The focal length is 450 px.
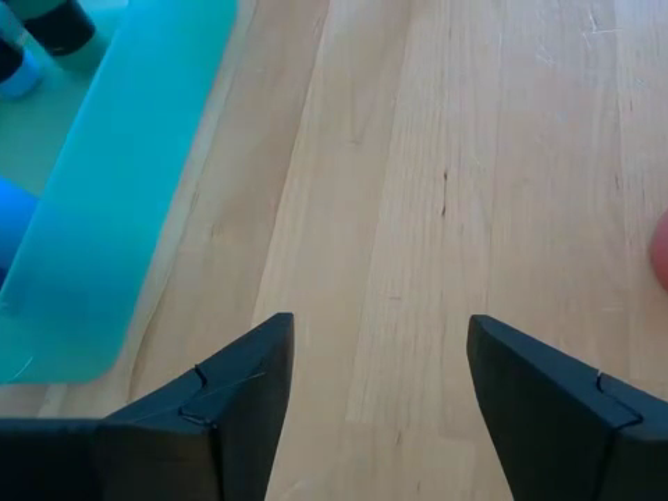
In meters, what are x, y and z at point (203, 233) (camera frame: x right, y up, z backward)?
(-0.062, 0.008, -0.215)

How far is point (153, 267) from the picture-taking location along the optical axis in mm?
215

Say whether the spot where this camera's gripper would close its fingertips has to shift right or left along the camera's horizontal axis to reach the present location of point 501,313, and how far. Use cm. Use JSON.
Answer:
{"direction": "right", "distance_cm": 5.0}

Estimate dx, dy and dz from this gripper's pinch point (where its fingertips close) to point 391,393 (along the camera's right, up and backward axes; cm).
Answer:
(1.0, -3.2, -5.5)

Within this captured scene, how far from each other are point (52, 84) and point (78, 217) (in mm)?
180

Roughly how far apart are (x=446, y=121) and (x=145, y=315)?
0.162m

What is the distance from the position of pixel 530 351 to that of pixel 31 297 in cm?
15.5

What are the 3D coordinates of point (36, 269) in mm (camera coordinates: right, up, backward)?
(-101, -6, -152)

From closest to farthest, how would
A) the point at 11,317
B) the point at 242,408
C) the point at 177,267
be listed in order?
1. the point at 242,408
2. the point at 11,317
3. the point at 177,267

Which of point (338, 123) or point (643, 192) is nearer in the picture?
point (643, 192)

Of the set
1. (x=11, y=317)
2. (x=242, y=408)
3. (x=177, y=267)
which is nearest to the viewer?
(x=242, y=408)

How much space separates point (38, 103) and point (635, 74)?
33.3 cm

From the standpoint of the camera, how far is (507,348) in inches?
3.35

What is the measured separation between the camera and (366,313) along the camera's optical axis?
0.178 metres

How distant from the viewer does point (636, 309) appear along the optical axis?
15.2 cm

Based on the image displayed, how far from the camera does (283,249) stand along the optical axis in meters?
0.199

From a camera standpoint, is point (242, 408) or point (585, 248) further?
point (585, 248)

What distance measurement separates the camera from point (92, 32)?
287mm

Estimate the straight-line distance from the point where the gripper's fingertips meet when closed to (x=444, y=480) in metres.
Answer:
0.074

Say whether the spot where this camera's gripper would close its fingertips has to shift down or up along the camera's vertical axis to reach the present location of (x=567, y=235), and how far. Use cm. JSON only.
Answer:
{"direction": "up", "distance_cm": 2.6}

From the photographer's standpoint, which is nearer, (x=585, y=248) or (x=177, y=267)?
(x=585, y=248)

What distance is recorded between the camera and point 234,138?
233mm

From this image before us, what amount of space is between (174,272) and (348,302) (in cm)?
8.6

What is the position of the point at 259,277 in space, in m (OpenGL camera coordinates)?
(-0.033, -0.012, -0.197)

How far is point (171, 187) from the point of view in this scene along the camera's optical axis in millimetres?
226

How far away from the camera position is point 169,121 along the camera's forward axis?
0.710 ft

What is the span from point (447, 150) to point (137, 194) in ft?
0.453
